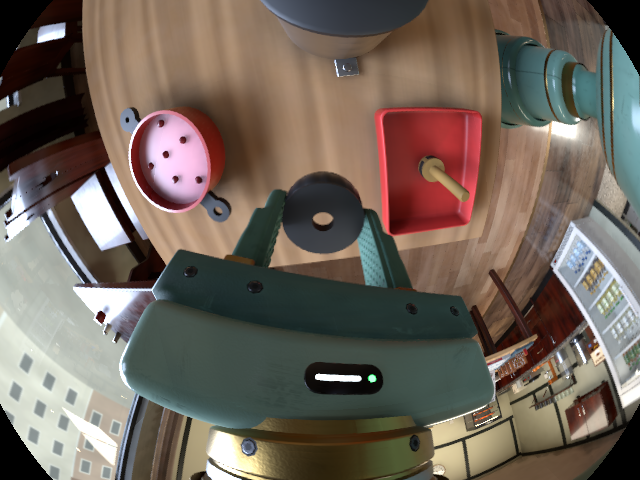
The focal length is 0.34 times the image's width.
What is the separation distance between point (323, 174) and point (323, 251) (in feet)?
0.177

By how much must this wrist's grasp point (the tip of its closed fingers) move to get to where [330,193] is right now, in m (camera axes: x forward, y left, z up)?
(-0.024, -0.004, 0.007)

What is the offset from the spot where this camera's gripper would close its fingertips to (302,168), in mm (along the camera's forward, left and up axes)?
(108, 24, 69)

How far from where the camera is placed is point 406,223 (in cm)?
28.9

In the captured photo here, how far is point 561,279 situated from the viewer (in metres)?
1.238

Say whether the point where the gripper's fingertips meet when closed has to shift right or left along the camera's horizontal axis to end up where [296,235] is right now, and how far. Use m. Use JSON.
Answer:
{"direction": "left", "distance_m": 0.018}

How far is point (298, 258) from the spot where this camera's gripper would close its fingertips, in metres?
0.206

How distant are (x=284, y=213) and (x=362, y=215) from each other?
0.164ft

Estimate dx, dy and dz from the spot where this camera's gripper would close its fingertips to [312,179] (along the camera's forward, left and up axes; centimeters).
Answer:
(-2.3, 0.7, 1.6)

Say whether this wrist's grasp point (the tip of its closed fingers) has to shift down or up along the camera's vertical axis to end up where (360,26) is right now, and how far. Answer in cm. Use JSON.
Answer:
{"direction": "up", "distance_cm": 11.2}

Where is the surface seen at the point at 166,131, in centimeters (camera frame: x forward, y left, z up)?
(19.3, 18.6, 13.1)

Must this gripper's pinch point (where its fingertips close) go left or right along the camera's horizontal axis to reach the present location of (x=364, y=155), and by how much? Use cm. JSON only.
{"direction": "right", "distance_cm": 5.2}

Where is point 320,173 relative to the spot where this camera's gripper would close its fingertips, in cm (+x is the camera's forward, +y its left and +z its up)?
(-1.4, 0.2, 2.3)

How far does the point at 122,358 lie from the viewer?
30mm

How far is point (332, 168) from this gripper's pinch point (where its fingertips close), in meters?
0.128

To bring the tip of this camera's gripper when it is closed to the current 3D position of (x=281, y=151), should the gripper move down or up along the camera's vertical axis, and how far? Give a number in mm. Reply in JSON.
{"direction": "up", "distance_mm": 87}

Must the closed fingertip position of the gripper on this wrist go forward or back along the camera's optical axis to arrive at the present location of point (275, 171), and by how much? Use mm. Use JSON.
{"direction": "forward", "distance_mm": 110}

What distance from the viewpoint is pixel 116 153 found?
22.4 centimetres

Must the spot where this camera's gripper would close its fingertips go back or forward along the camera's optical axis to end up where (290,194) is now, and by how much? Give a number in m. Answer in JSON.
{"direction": "back", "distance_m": 0.019}

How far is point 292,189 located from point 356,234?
0.171 ft
